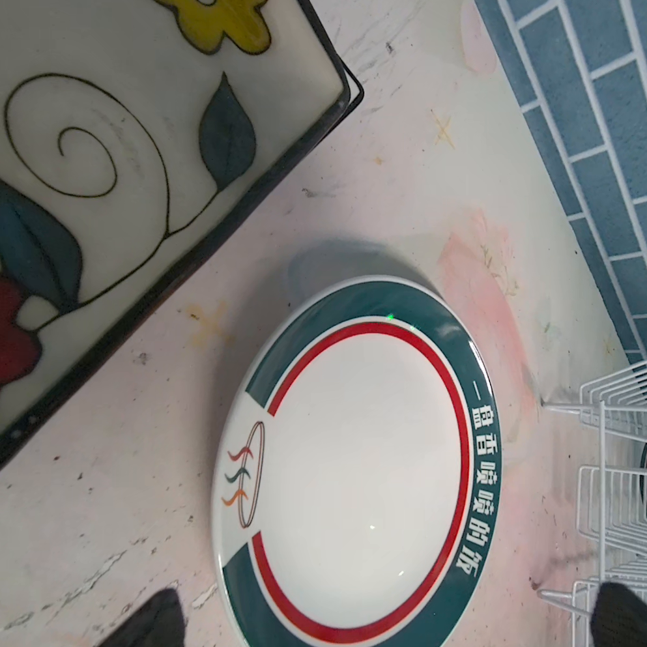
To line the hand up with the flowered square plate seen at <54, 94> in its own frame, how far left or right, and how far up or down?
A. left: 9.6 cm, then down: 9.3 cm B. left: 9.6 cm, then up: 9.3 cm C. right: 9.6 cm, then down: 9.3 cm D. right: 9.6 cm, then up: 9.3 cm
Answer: B. left: 9.6 cm, then up: 9.3 cm
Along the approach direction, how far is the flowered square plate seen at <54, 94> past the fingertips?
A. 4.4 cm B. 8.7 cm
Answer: B. 8.7 cm
